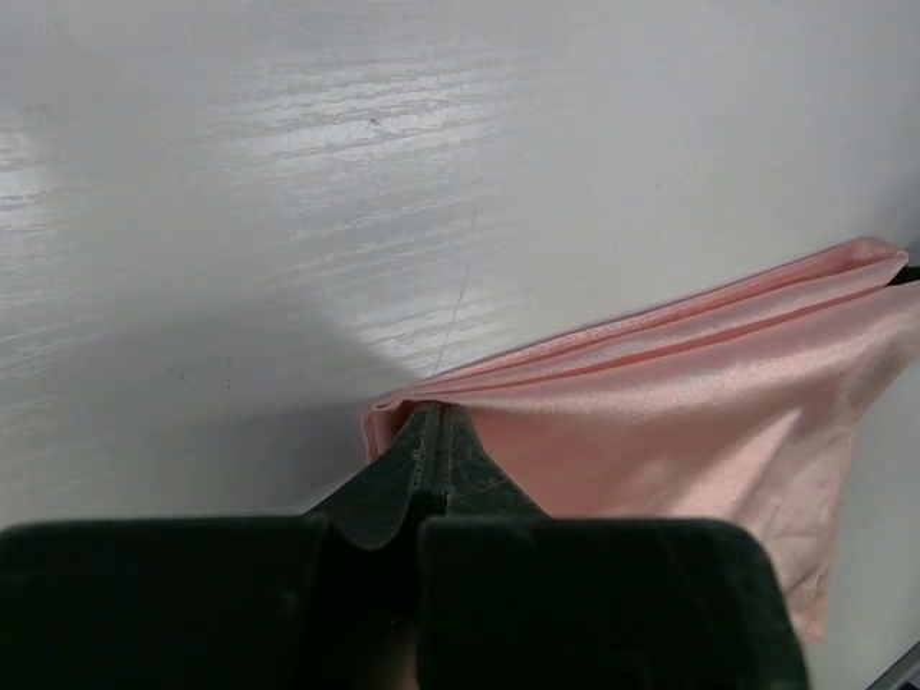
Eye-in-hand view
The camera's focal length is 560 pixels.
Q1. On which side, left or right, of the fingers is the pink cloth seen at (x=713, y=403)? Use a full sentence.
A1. Relative to the end effector, the pink cloth seen at (x=713, y=403) falls on the right.

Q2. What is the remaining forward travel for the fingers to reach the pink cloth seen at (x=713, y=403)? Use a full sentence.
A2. Only counting the approach direction, the pink cloth seen at (x=713, y=403) is forward of the fingertip plane by 3.4 cm.

